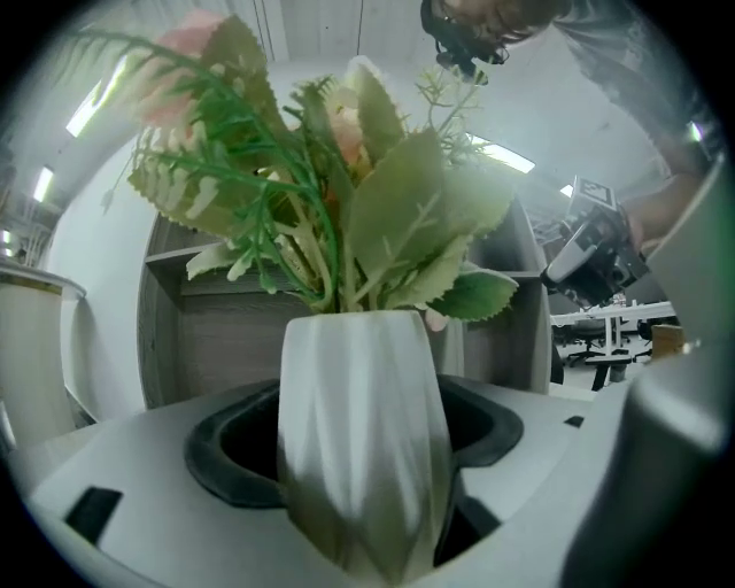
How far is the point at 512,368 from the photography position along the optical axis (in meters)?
0.345

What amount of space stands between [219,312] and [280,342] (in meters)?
0.156

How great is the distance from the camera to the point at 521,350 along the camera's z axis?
1.062 ft

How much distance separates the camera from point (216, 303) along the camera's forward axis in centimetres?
31.0

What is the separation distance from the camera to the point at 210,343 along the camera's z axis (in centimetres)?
29.4

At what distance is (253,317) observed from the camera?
0.319 m

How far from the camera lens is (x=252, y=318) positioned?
319mm

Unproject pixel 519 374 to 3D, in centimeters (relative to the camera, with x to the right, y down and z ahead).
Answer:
(37.9, 20.2, 32.3)

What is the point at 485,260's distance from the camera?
40.7 cm

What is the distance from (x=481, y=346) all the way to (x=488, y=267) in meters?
0.208

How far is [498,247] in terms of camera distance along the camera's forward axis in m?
0.383

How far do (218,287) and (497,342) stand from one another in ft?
2.238

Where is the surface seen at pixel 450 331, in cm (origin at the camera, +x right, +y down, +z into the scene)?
(14.9, 6.7, 28.5)

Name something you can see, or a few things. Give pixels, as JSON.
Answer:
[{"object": "white ribbed vase", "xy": [361, 442]}]

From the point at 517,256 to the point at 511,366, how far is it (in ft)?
0.912
